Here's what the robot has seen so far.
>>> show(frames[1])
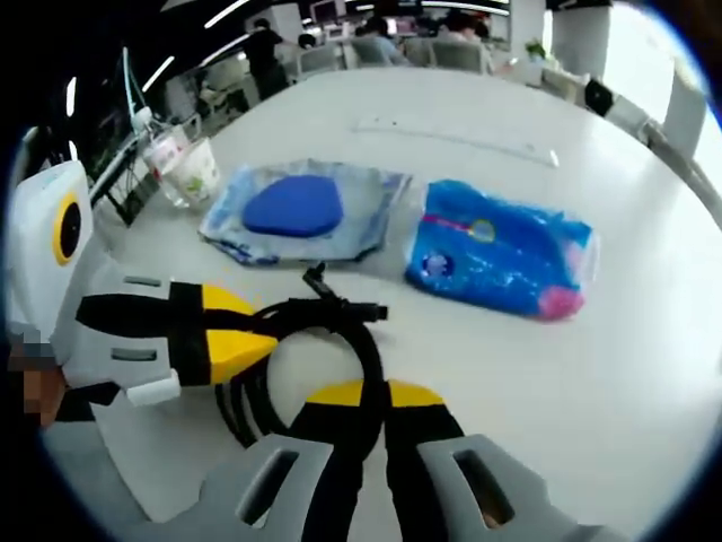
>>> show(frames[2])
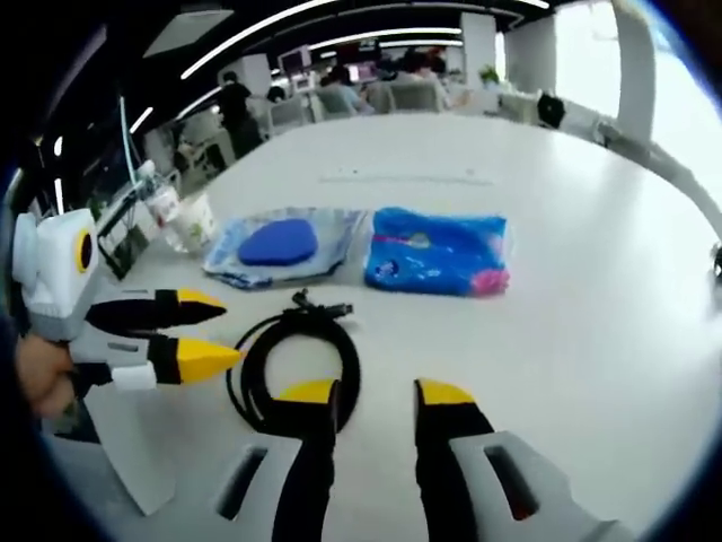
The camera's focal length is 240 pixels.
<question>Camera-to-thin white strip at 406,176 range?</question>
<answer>0.358 m, roughly.</answer>
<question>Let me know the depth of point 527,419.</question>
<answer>0.117 m from the camera.</answer>
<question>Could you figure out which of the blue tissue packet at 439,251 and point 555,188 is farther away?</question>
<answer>Point 555,188.</answer>
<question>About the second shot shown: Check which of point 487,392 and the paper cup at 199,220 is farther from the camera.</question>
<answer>The paper cup at 199,220 is further away.</answer>
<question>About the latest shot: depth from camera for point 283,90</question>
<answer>I'd say 1.938 m.</answer>
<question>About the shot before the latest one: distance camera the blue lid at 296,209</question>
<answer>Close to 0.196 m.</answer>
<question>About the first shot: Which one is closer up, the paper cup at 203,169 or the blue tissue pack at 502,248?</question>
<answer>The blue tissue pack is nearer.</answer>
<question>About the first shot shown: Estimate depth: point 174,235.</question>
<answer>That's 0.240 m.</answer>
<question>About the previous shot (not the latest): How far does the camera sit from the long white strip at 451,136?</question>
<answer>It's roughly 0.262 m from the lens.</answer>
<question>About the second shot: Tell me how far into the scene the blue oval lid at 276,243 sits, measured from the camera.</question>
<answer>Approximately 0.263 m.</answer>
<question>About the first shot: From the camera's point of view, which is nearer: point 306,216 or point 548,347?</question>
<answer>point 548,347</answer>
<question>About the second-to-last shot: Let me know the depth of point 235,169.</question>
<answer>That's 0.297 m.</answer>
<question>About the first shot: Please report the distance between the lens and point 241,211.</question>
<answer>About 0.217 m.</answer>
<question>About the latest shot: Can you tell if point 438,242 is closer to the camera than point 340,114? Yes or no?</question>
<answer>yes</answer>
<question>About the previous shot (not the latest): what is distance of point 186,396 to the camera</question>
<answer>That's 0.129 m.</answer>
